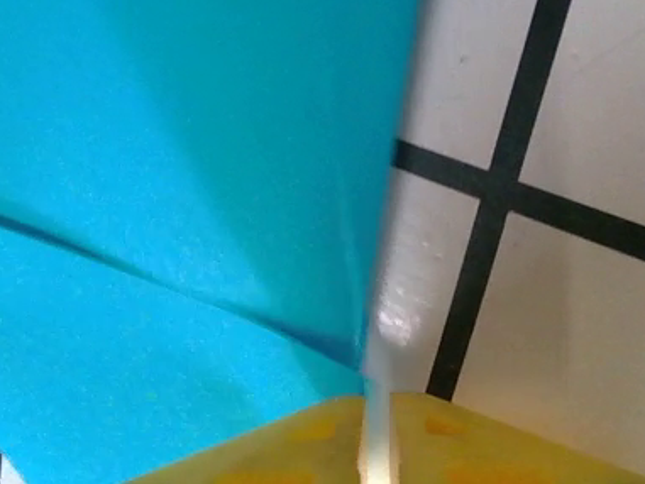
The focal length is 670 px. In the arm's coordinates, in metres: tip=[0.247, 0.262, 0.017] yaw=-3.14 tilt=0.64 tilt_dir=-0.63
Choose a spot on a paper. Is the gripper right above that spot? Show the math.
Paper: at (127, 24)
Where the gripper would land: (391, 418)
Gap right in the picture ≈ -0.045 m
Gap up in the picture ≈ 0.059 m
Picture right, in the arm's axes = (cos(yaw), sin(yaw)) = (cos(-3.14), sin(-3.14)) = (-1.000, -0.002)
Picture up, in the arm's axes = (-sin(yaw), cos(yaw)) = (0.002, -1.000)
Move = gap right × picture right + gap up × picture up = -0.045 × (-1.000, -0.002) + 0.059 × (0.002, -1.000) = (0.045, -0.059) m
New position = tip + move = (0.247, 0.262) + (0.045, -0.059) = (0.292, 0.203) m
Distance to move = √(0.045² + (-0.059)²) = 0.074 m
Lined up (within 0.02 m)? 0.074 ≥ 0.02, so no
